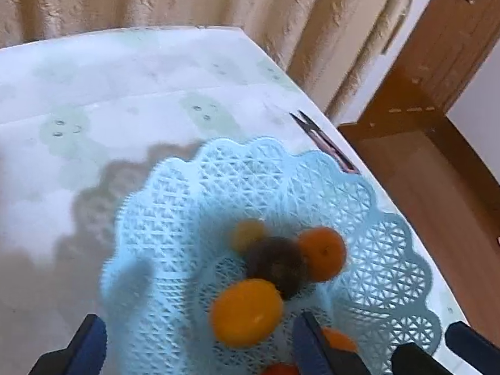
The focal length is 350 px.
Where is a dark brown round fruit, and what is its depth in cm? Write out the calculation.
Position in the image: (273, 260)
Edge pixels: (249, 246), (305, 280)
Apparent size = sqrt((305 - 249)^2 + (280 - 246)^2) = 66 px
Physical size ≈ 4.3 cm
Distance = focal length * physical size / apparent size = 350 * 4.3 / 66 = 22.8 cm
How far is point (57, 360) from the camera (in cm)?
8.6
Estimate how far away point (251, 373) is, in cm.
20.4
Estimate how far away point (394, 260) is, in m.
0.228
